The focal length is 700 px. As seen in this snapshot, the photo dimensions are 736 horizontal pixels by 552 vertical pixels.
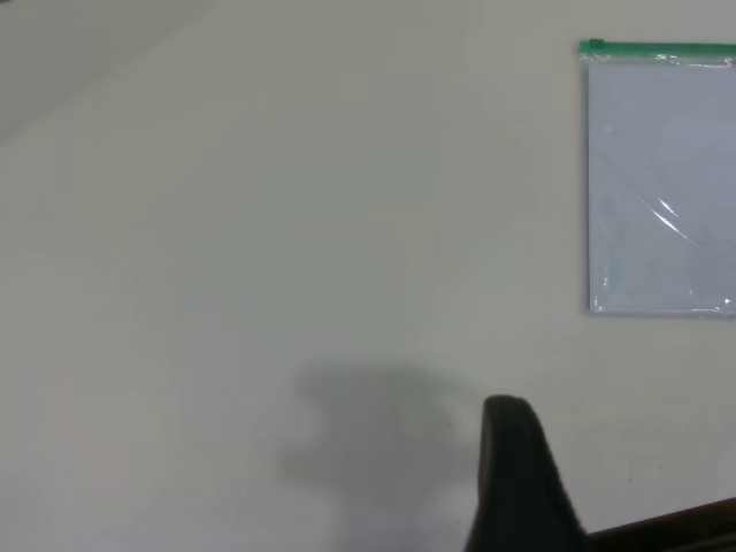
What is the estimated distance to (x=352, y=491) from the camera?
22.62 inches

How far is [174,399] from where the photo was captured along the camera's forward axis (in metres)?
0.593

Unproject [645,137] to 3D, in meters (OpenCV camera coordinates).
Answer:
(0.225, -0.123, 0.592)

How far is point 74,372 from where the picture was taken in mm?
601

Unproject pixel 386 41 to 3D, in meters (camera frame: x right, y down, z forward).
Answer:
(0.010, -0.212, 0.617)

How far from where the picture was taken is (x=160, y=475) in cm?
58.6

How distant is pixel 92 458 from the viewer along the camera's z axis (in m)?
0.591

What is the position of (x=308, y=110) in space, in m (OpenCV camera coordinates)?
(-0.058, -0.151, 0.615)

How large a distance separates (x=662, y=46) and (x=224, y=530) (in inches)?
21.35

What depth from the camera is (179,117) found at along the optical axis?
62.2 cm

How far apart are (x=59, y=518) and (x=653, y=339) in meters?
0.508

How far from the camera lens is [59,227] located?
0.617 meters

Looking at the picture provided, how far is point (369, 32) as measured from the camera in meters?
0.619

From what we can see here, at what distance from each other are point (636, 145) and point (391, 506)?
1.182 feet

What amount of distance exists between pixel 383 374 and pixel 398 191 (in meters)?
0.156

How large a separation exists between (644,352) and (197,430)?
0.372 meters

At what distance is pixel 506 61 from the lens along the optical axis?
60.8 cm

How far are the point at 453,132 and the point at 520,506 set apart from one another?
53.9cm
